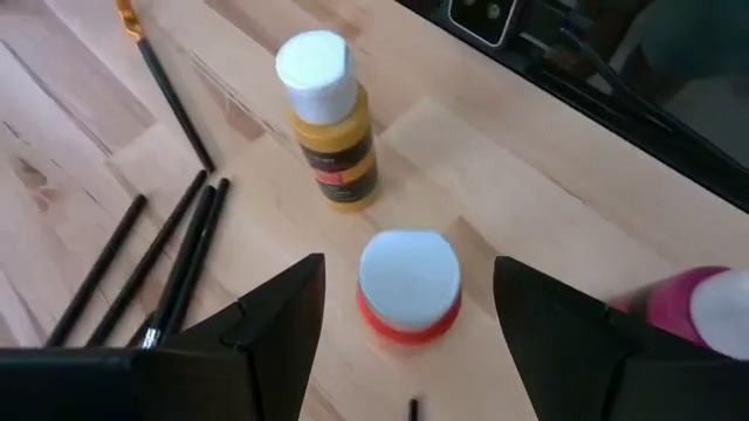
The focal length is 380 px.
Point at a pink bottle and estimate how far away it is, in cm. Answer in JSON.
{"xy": [691, 306], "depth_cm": 10.8}
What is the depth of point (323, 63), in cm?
13.7
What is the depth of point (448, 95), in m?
0.25
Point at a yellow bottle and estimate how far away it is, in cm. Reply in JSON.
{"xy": [330, 129], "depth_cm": 15.2}
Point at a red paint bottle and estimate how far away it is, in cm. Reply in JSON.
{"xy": [407, 287], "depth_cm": 9.8}
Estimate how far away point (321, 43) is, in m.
0.14
